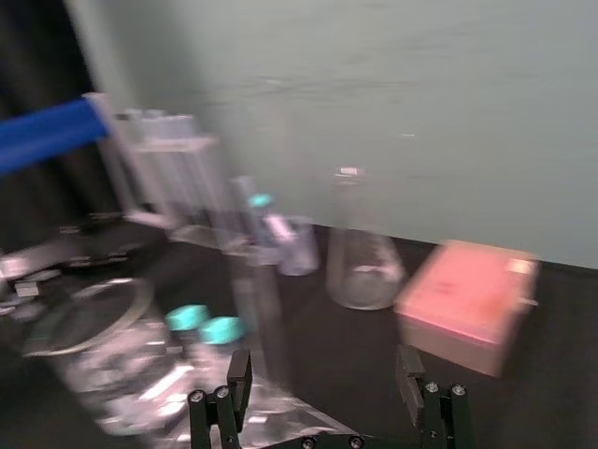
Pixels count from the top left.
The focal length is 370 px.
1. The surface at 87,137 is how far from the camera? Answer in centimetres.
67.6
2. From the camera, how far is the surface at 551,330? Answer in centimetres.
33.5
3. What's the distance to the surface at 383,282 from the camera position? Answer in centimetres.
42.2
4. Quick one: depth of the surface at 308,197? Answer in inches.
33.8
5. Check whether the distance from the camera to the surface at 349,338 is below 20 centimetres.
no
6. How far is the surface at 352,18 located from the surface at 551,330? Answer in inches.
21.5
